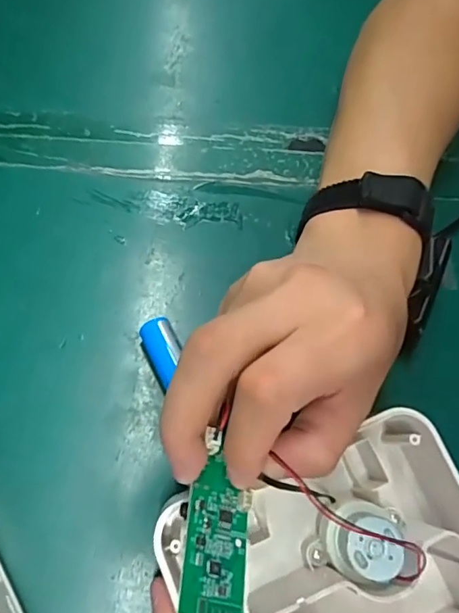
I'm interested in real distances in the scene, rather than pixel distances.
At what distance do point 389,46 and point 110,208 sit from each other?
0.689 ft

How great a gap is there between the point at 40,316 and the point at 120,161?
124 mm

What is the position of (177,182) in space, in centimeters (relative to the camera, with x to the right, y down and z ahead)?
(-3.8, -8.7, 33.7)

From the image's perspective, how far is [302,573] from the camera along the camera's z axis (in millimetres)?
236

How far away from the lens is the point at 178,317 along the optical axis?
297 millimetres

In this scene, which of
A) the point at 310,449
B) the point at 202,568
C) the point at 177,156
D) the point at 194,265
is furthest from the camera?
the point at 177,156

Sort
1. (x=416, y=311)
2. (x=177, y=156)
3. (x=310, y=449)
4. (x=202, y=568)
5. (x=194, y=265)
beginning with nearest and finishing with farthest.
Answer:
(x=202, y=568) < (x=310, y=449) < (x=416, y=311) < (x=194, y=265) < (x=177, y=156)

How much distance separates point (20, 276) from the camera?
0.298 meters

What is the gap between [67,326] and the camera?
0.286 meters

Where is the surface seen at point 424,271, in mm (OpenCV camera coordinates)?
(101, -20, 272)

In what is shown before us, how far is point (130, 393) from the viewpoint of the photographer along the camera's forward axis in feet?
0.896

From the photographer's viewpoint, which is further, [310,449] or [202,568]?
[310,449]

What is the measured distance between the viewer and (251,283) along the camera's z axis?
0.660 ft

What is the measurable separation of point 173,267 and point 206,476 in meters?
0.152

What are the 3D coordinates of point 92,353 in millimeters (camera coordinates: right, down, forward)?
(-80, 26, 280)

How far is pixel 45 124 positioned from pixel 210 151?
0.123 meters

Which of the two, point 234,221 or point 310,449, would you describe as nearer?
point 310,449

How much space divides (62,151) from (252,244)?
15.1 centimetres

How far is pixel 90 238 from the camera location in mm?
311

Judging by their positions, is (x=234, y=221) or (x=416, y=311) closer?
(x=416, y=311)

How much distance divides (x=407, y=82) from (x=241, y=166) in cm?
11.5

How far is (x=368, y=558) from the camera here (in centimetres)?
21.4

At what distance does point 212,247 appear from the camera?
0.323 metres
